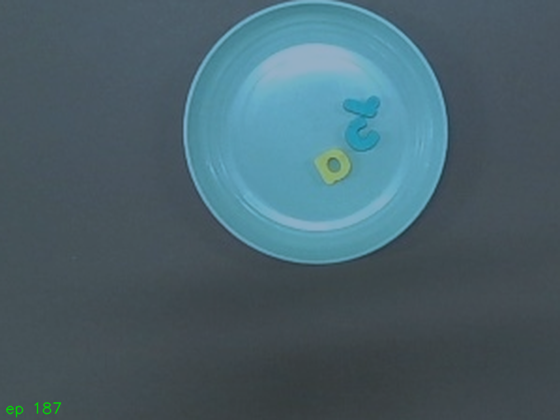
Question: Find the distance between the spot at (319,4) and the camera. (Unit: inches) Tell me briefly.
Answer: 20.8 inches, roughly.

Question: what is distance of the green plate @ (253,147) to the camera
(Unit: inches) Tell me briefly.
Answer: Maybe 22.3 inches.

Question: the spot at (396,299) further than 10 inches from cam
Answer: yes

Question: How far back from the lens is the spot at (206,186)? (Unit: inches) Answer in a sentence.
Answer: The spot at (206,186) sits about 22.0 inches away.

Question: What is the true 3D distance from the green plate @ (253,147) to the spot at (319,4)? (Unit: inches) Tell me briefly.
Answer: About 4.7 inches apart.

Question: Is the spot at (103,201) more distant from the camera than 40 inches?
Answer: no

